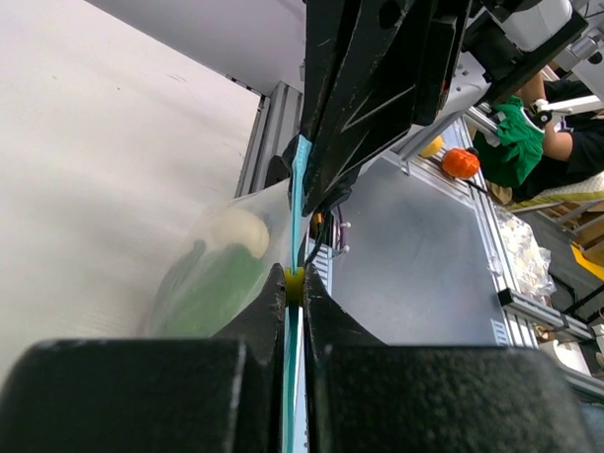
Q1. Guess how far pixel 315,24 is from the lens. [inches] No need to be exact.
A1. The depth is 6 in.

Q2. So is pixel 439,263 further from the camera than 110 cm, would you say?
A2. Nope.

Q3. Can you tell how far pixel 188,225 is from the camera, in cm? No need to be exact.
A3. Roughly 45 cm from the viewpoint.

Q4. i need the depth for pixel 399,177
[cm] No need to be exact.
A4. 76 cm from the camera.

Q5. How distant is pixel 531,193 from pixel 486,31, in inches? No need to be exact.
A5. Around 50 in.

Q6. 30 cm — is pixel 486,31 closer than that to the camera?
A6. Nope.

